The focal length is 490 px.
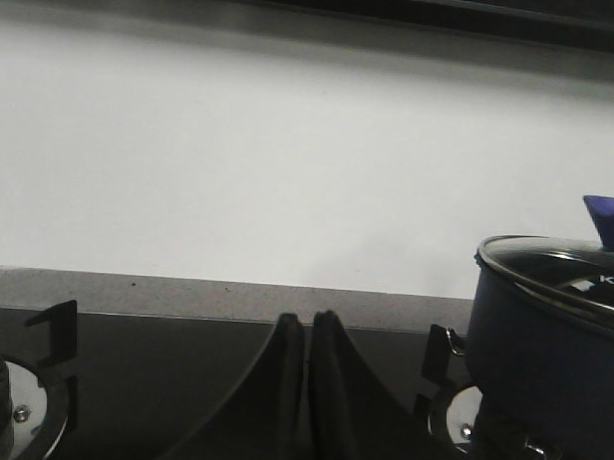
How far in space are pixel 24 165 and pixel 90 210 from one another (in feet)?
0.251

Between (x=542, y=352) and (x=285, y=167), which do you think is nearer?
(x=542, y=352)

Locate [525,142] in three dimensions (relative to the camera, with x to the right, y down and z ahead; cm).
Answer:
(24.9, -9.9, 55.8)

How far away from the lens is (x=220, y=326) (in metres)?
0.489

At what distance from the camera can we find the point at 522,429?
0.967 feet

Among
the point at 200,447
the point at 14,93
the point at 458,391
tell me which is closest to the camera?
the point at 200,447

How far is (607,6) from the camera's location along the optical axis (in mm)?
471

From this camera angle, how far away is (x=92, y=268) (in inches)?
21.98

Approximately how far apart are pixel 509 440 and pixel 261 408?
316 mm

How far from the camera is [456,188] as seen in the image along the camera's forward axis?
22.33 inches

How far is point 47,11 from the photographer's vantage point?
1.510 feet

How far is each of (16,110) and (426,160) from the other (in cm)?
42.9

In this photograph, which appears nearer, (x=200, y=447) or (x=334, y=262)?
(x=200, y=447)

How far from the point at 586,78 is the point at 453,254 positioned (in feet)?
0.803

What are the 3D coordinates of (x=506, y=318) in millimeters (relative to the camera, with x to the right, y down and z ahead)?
(118, 52, 295)

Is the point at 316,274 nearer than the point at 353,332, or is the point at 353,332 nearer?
the point at 353,332

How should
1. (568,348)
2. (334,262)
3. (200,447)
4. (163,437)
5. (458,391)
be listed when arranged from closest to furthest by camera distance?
(200,447) < (568,348) < (163,437) < (458,391) < (334,262)

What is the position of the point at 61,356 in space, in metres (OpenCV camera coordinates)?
(-0.188, 0.097, 0.385)

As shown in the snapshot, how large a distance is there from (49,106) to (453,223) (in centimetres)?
45.4

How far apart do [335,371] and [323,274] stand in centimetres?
50.5

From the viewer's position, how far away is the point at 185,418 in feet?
1.201

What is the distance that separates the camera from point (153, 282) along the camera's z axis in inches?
22.06

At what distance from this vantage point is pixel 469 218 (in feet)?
1.910
